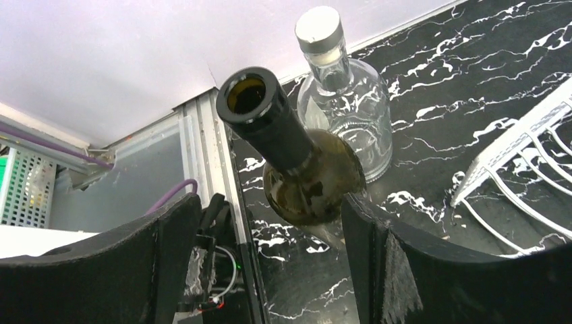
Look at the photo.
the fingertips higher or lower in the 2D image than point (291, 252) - higher
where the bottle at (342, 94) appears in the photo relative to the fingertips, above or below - above
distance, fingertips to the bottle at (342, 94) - 15 centimetres
